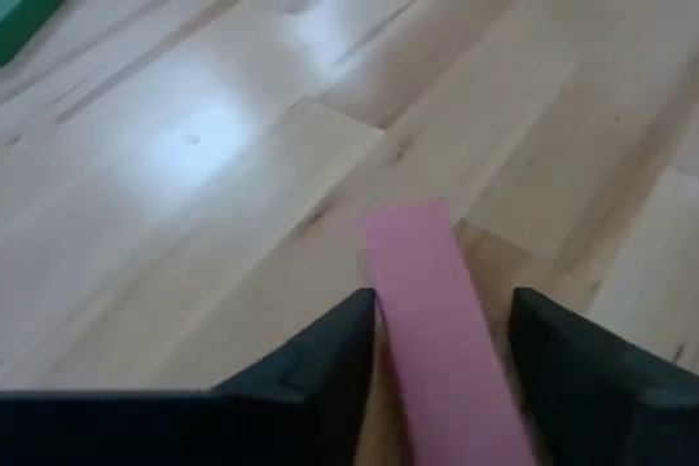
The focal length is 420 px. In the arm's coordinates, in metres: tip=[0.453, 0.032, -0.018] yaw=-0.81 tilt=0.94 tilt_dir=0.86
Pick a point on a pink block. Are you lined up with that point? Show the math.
Pink block: at (440, 337)
Spot straight below the gripper: (449, 309)
Error right in the image ≈ -0.001 m
Error up in the image ≈ -0.013 m
Image right, in the arm's axes = (cos(yaw), sin(yaw)) = (cos(-0.81), sin(-0.81)) = (0.689, -0.724)
Image up, in the arm's axes = (-sin(yaw), cos(yaw)) = (0.724, 0.689)
Move = error right * image right + error up * image up = -0.001 * (0.689, -0.724) + (-0.013) * (0.724, 0.689) = (-0.010, -0.008) m
New position = tip + move = (0.453, 0.032) + (-0.010, -0.008) = (0.443, 0.024) m
Length of the move = sqrt((-0.010)^2 + (-0.008)^2) = 0.013 m
Lined up (within 0.02 m)? 0.013 < 0.02, so yes
